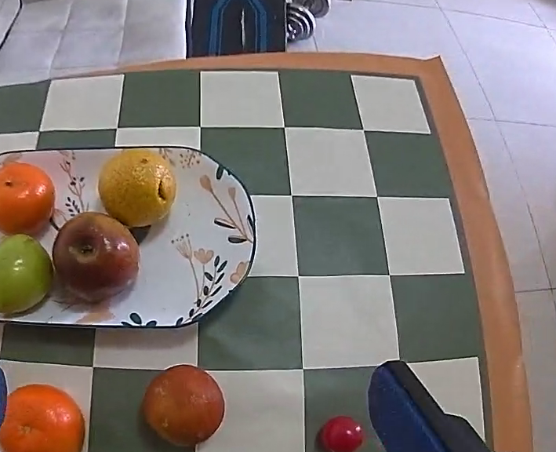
Input: Say whether the spot at pixel x=81, y=259 is located less than 16 inches from the camera that shot this. Reply YES or NO.
Output: YES
Input: How far does the spot at pixel x=525, y=71 lie from the point of view of this shot (inches)? Reply in plain English.
Output: 65.2 inches, roughly.
Input: I'm trying to figure out how much farther back the spot at pixel x=517, y=253 is than the spot at pixel x=404, y=165. Any idea (inches)? Reply in plain English.
Output: My estimate is 32.3 inches.
Input: The spot at pixel x=217, y=264 is how far from the camera (inches)? Reply in plain English.
Output: 14.6 inches or so.
Input: Compare the depth of the spot at pixel x=184, y=290 and the spot at pixel x=387, y=18. Which is farther? Reply in plain English.
Output: Probably the spot at pixel x=387, y=18.
Input: The spot at pixel x=525, y=71 to the spot at pixel x=184, y=290, how far (inches)? Reply in plain English.
Output: 70.7 inches
